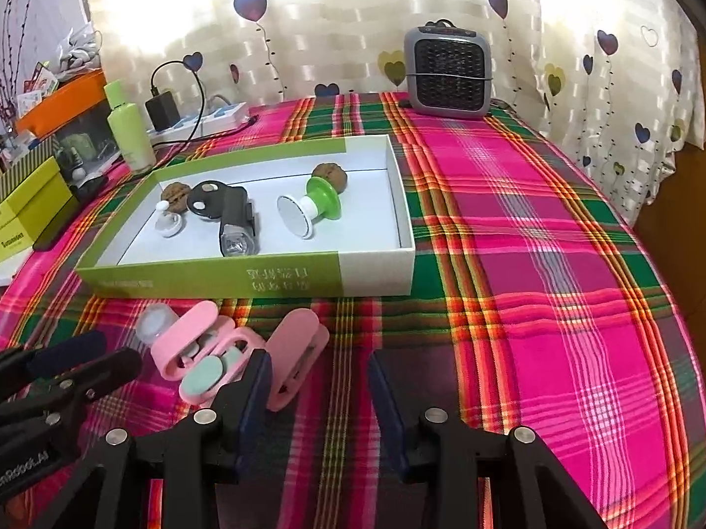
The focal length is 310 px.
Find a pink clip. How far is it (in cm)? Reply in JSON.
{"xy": [295, 361], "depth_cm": 12.7}
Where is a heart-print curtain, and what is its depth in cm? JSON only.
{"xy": [319, 24], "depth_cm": 39.9}
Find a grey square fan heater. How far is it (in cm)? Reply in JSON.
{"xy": [450, 74], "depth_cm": 29.6}
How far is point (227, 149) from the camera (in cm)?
35.7
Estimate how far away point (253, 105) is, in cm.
52.6
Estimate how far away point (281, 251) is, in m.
0.205
